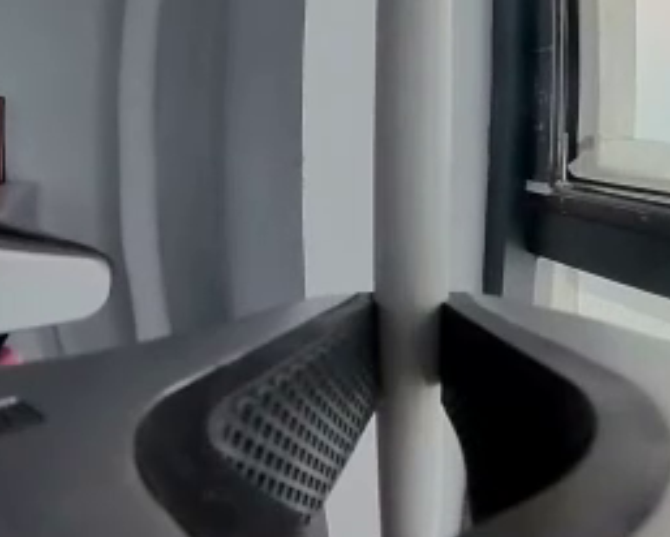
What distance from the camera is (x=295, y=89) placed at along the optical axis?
35.2 cm

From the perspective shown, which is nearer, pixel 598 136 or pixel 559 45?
pixel 559 45

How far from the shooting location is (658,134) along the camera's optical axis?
35.1cm

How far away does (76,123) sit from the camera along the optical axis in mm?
1139

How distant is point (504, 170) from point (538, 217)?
3.12 inches

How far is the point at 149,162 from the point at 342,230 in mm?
638

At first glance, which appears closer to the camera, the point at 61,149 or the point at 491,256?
the point at 491,256

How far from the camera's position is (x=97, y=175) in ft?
4.011

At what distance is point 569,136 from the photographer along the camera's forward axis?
404 mm

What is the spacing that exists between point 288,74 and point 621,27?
41.6cm

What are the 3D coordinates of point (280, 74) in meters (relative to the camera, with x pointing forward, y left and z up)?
(0.395, 0.067, 0.204)

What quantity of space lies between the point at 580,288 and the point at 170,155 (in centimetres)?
100.4

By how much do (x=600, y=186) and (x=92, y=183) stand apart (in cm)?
139.2

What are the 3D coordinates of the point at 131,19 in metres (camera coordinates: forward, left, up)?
(0.714, 0.472, 0.490)

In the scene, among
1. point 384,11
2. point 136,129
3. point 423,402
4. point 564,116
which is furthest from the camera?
point 136,129

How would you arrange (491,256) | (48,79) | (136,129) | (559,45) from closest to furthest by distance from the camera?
(559,45) < (491,256) < (136,129) < (48,79)

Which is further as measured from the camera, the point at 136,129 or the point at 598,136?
the point at 136,129

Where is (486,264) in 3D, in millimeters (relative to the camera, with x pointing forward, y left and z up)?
(512, -197, -3)

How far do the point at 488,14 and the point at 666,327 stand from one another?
0.451m

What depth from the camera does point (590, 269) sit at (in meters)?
0.420

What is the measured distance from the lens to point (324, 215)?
1.292ft

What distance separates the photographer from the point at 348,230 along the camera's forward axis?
41.2 centimetres

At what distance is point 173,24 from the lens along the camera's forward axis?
92.8cm
